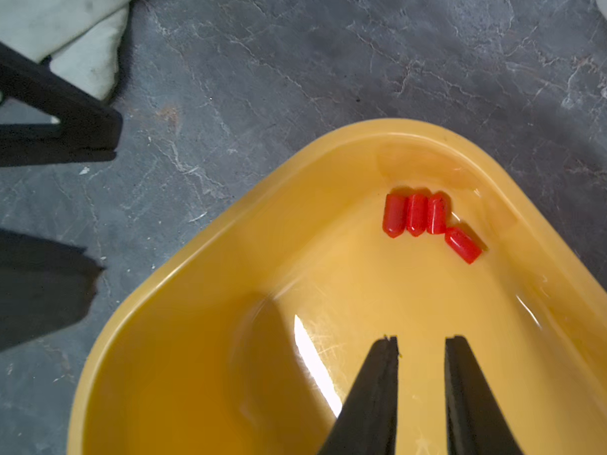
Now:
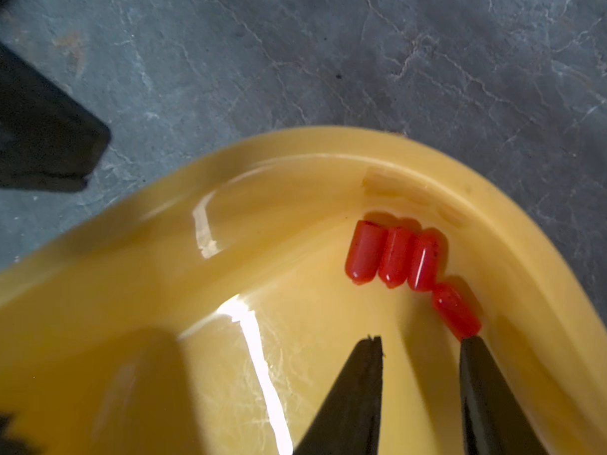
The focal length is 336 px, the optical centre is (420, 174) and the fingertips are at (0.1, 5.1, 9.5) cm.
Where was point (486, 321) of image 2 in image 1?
[486, 249]
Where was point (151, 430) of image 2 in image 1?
[265, 362]
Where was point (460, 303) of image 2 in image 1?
[465, 239]
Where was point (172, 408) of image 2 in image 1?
[277, 345]
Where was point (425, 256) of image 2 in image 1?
[436, 210]
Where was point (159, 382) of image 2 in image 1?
[266, 329]
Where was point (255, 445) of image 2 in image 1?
[338, 362]
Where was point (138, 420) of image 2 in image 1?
[255, 356]
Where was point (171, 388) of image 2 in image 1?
[275, 331]
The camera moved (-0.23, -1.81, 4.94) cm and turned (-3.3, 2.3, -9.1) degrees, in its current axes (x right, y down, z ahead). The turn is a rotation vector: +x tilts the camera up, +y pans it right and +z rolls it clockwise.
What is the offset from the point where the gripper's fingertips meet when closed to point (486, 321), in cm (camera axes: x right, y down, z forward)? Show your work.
In image 1: (486, 249)
Lens distortion: small
With the camera's turn undone = (486, 249) rotated by (3.3, -2.3, 9.1) degrees = (461, 237)
Parallax in y = 237 - 321 = -84 px
Pixels from centre = 237 - 174 = 63 px
Depth = (focal length * move down - pixels from centre * move ahead) / parallax = (336 * (-1.81) - 63 * 4.94) / (-84) = (-608.16 - 311.22) / (-84) = -919.38 / (-84) = 10.9 cm
Right of the camera ~ 2.2 cm
Down from the camera ~ 4.5 cm
Offset = (right, down, depth) - fingertips = (2.2, 4.5, 10.9) - (0.1, 5.1, 9.5) = (2.1, -0.6, 1.4) cm
Between the fingers? no
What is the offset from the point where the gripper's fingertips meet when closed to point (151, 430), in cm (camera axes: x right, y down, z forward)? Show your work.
In image 1: (265, 362)
Lens distortion: small
With the camera's turn undone = (265, 362) rotated by (3.3, -2.3, 9.1) degrees = (227, 314)
Parallax in y = 314 - 430 = -116 px
Pixels from centre = 314 - 174 = 140 px
Depth = (focal length * move down - pixels from centre * move ahead) / parallax = (336 * (-1.81) - 140 * 4.94) / (-116) = (-608.16 - 691.6) / (-116) = -1299.76 / (-116) = 11.2 cm
Right of the camera ~ -9.0 cm
Down from the camera ~ 8.0 cm
Offset = (right, down, depth) - fingertips = (-9.0, 8.0, 11.2) - (0.1, 5.1, 9.5) = (-9.1, 2.9, 1.7) cm
Between the fingers? no
